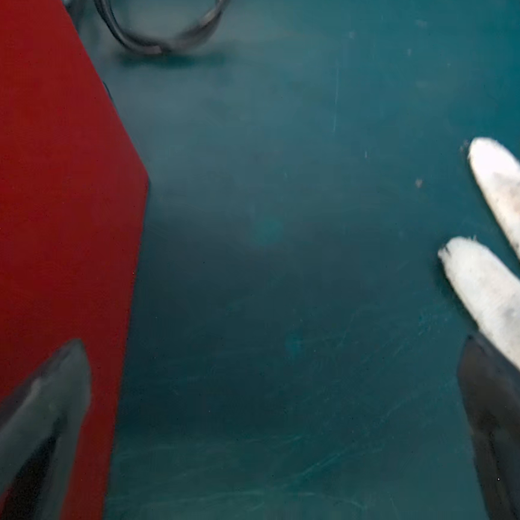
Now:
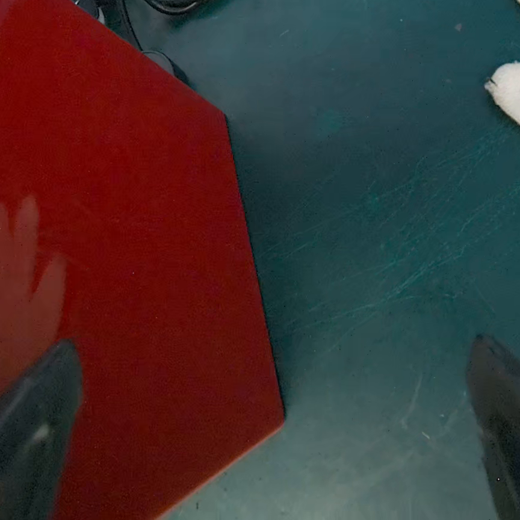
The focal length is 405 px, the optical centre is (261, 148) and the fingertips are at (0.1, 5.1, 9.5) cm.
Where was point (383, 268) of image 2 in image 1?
[284, 441]
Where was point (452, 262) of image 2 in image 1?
[369, 457]
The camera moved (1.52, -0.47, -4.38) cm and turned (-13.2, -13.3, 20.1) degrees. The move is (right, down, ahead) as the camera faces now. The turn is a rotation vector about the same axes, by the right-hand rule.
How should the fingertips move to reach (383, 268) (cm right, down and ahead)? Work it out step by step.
In image 1: (284, 441)
Lens distortion: small
Corrected for the turn = (284, 441) rotated by (13.2, 13.3, -20.1) degrees = (451, 293)
Shift in x = 451 - 383 = 68 px
Pixels from centre = 451 - 261 = 190 px
Depth = (focal length * move right - pixels from centre * move ahead) / shift = (405 * 1.52 - 190 * (-4.38)) / 68 = (615.6 - (-832.2)) / 68 = 1447.8 / 68 = 21.3 cm
Right of the camera ≈ 6.4 cm
Down from the camera ≈ 5.9 cm
Offset = (right, down, depth) - fingertips = (6.4, 5.9, 21.3) - (0.1, 5.1, 9.5) = (6.3, 0.8, 11.8) cm
Is that point where the fingertips would close? no
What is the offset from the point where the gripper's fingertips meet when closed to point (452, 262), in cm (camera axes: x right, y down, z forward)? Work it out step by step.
In image 1: (369, 457)
Lens distortion: small
Corrected for the turn = (369, 457) rotated by (13.2, 13.3, -20.1) degrees = (542, 288)
Shift in x = 542 - 452 = 90 px
Pixels from centre = 542 - 261 = 281 px
Depth = (focal length * move right - pixels from centre * move ahead) / shift = (405 * 1.52 - 281 * (-4.38)) / 90 = (615.6 - (-1230.78)) / 90 = 1846.38 / 90 = 20.5 cm
Right of the camera ≈ 9.7 cm
Down from the camera ≈ 5.4 cm
Offset = (right, down, depth) - fingertips = (9.7, 5.4, 20.5) - (0.1, 5.1, 9.5) = (9.6, 0.3, 11.0) cm
Is that point where the fingertips would close? no
